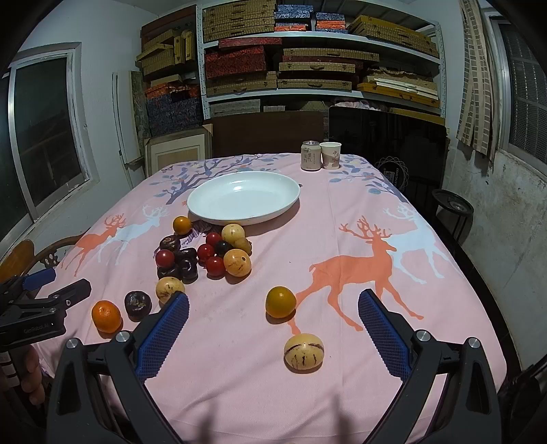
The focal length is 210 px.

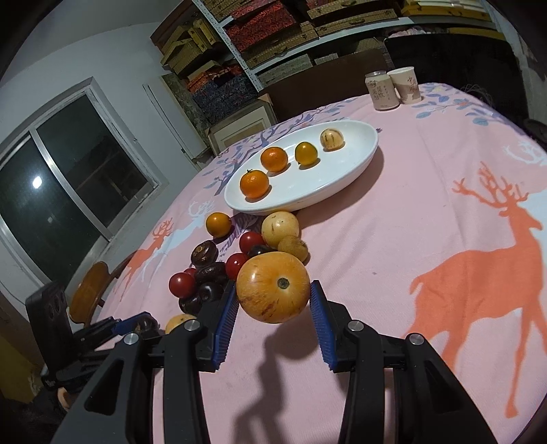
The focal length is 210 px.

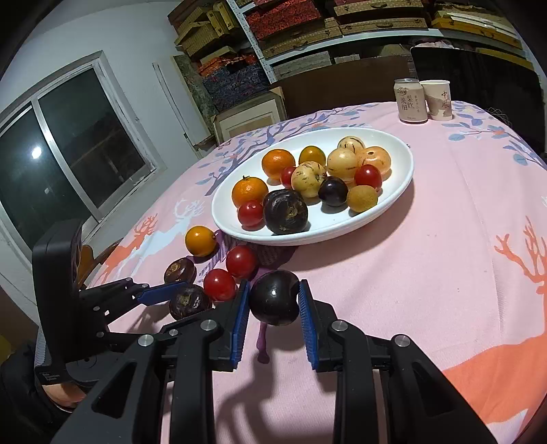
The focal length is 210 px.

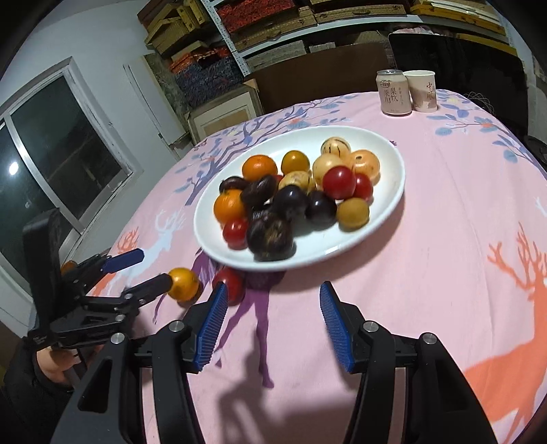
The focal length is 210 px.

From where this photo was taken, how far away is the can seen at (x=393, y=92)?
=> 11.0 inches
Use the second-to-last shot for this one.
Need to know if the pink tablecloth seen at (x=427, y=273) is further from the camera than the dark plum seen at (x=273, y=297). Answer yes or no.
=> yes
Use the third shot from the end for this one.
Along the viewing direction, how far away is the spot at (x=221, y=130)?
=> 60.0 inches
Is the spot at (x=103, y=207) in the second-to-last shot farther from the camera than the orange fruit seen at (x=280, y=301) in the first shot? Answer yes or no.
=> yes
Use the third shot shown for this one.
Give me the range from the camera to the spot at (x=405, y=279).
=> 5.2 inches
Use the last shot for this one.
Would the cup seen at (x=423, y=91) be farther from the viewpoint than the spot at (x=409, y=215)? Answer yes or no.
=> yes
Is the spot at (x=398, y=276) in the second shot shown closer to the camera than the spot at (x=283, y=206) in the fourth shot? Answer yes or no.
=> yes
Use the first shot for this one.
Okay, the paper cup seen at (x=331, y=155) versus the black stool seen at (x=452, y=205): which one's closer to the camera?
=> the paper cup
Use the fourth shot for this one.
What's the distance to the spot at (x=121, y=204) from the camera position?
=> 43.6 inches
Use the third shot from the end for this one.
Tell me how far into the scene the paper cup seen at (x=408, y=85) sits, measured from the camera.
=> 12.3 inches
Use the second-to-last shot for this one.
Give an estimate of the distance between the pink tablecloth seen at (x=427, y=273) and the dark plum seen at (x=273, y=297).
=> 4.6 inches
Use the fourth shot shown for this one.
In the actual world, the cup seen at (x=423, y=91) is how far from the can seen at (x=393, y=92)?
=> 2.7 inches
